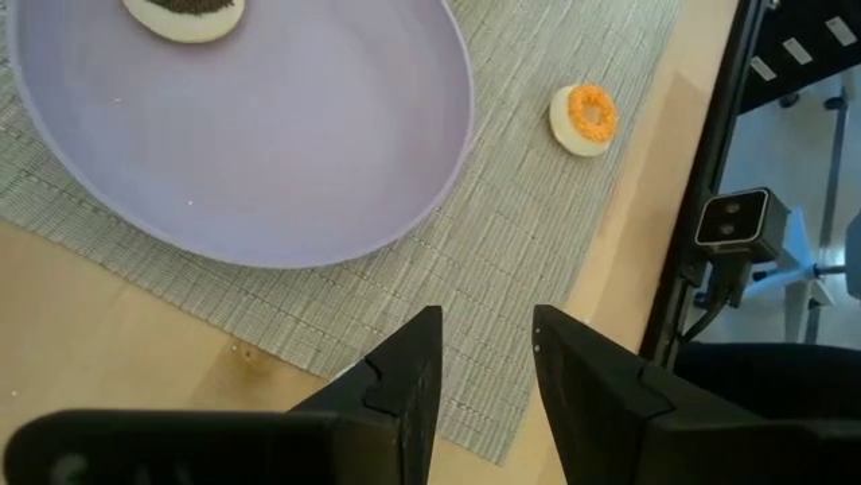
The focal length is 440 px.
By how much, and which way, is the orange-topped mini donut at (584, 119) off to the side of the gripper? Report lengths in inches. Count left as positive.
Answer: -3.3
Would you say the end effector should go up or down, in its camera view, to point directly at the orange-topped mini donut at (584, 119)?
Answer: up
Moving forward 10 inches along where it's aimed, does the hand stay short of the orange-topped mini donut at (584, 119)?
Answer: no
